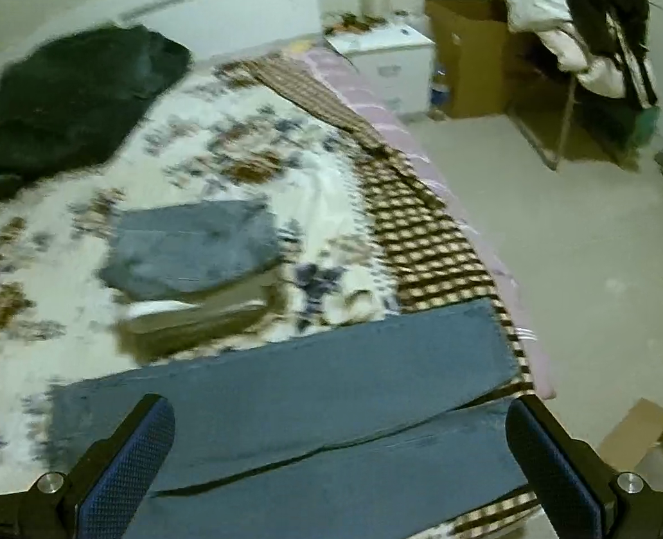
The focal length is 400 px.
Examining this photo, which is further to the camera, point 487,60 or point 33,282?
point 487,60

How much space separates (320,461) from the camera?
1.466 feet

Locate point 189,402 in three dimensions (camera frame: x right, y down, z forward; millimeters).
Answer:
(-197, 183, 501)

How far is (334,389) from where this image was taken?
501mm

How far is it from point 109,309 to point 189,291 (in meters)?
0.262

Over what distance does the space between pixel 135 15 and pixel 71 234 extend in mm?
993

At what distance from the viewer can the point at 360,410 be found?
481mm

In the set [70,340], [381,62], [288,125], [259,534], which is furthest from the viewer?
[381,62]

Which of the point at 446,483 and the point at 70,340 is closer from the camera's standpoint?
the point at 446,483

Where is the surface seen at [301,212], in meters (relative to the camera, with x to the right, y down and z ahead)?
(-0.054, -0.103, 0.707)

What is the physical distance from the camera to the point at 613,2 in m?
0.854

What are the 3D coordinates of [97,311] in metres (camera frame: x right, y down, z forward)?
(-0.420, 0.073, 0.619)

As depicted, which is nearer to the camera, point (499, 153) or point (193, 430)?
point (193, 430)

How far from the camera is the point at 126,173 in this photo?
0.857 metres

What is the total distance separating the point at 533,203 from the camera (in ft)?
4.314

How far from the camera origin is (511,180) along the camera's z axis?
4.570ft

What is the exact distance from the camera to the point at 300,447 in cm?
45.7

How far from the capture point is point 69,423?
48.8 cm

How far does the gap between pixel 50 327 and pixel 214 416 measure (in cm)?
40.3

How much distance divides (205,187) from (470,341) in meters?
0.595

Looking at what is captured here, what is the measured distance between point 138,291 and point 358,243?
13.94 inches

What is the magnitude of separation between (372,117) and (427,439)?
0.725 meters

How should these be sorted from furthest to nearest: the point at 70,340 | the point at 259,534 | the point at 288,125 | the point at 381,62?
the point at 381,62 → the point at 288,125 → the point at 70,340 → the point at 259,534
